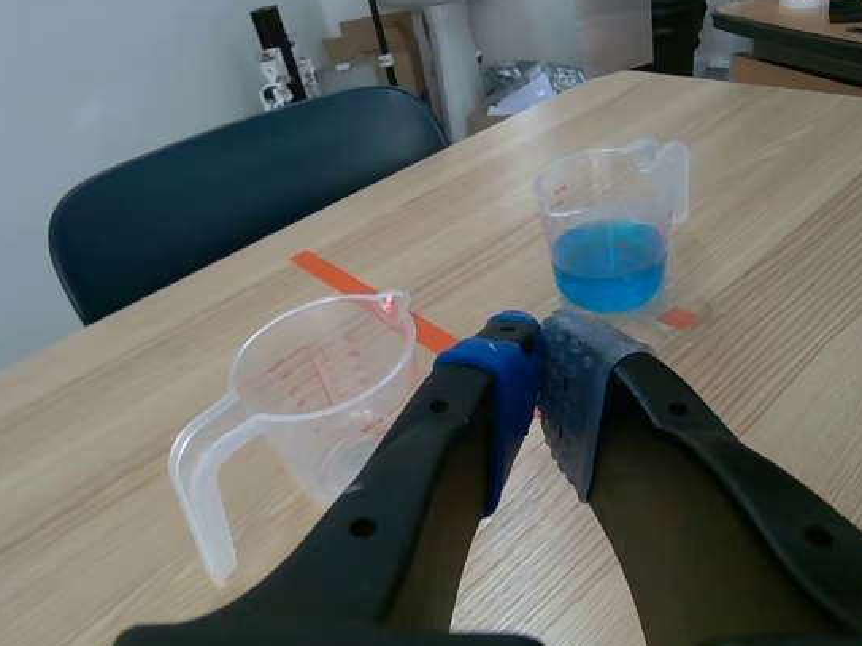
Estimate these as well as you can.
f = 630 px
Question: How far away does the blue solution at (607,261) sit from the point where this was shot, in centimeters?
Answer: Roughly 39.6 centimeters from the viewpoint.

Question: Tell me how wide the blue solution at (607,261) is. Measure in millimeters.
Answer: Around 72 millimeters across.

